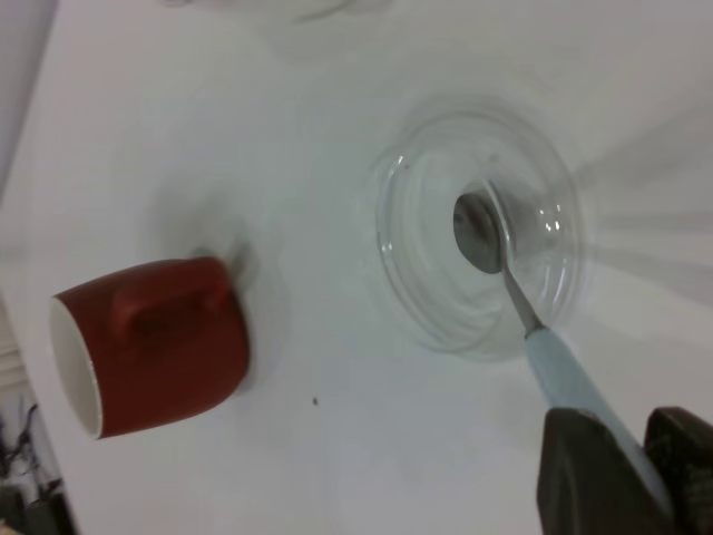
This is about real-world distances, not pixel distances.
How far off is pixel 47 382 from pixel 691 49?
817 millimetres

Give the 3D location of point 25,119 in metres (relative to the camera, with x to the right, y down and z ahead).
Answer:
(-0.304, -0.144, 0.639)

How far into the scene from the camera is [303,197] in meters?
0.32

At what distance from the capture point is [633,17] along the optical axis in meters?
0.18

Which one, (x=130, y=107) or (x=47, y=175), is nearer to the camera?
(x=130, y=107)

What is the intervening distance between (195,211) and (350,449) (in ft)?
0.56

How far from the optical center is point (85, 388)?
382 millimetres

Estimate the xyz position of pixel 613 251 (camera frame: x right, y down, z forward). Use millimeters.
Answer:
(77, -7, 201)

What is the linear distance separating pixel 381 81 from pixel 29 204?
21.87 inches

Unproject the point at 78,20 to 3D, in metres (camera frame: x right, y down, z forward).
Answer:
(-0.191, -0.178, 0.482)

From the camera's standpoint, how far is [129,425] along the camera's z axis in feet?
1.18

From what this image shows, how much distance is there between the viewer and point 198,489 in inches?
20.14

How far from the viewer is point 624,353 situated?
8.10 inches

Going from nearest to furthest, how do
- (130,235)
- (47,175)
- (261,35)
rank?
(261,35), (130,235), (47,175)

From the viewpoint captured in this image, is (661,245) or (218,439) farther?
(218,439)

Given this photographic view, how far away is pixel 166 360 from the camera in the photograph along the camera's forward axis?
14.00 inches

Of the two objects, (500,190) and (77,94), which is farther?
(77,94)

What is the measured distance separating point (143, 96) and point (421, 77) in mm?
245

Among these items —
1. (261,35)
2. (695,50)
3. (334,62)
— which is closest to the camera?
(695,50)

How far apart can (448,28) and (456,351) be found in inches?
4.61

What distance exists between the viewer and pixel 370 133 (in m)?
0.27

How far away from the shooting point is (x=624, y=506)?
90 millimetres

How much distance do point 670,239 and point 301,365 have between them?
21.0 cm
